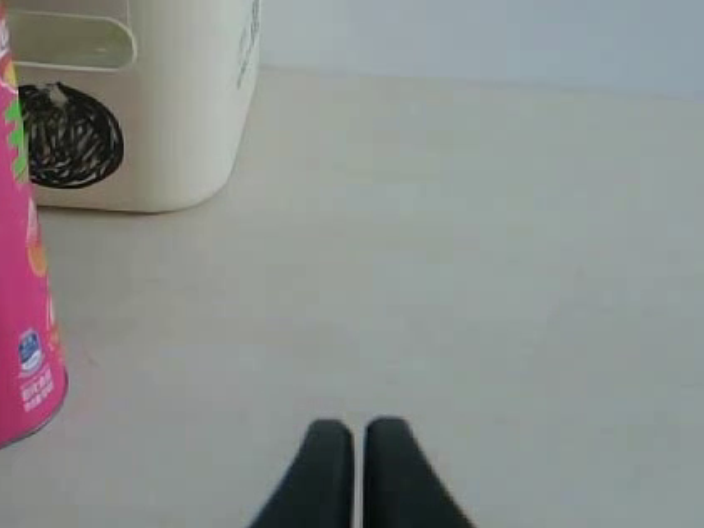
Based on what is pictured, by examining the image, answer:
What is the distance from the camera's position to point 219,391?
1.216ft

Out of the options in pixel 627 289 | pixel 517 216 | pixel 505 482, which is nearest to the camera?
pixel 505 482

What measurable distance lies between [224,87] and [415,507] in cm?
37.2

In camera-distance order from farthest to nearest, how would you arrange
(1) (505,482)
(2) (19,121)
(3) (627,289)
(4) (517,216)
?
(4) (517,216), (3) (627,289), (1) (505,482), (2) (19,121)

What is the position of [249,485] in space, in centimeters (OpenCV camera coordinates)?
(-4.1, 8.8, 33.1)

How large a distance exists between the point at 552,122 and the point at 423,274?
0.739ft

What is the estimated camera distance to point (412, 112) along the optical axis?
0.609 metres

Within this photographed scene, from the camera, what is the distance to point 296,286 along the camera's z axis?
434 millimetres

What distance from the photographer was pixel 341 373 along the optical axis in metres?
0.384

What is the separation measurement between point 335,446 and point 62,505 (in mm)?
248

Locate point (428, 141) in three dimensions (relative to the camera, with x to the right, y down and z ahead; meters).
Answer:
(0.054, -0.086, 0.575)

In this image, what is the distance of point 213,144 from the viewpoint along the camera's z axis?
0.452m

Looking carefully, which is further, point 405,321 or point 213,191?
point 213,191

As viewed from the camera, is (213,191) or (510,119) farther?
(510,119)

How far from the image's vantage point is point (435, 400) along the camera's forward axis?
37.4 centimetres

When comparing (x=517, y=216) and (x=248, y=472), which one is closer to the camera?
(x=248, y=472)

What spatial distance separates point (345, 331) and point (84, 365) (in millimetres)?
122

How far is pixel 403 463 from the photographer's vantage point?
10.1 centimetres

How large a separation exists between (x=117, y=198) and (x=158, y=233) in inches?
1.17

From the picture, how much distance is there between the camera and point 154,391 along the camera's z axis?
1.209ft

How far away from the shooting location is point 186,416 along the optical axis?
35.8 centimetres

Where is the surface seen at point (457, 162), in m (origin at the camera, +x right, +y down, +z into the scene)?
(0.071, -0.068, 0.554)

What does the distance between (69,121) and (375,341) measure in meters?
0.197
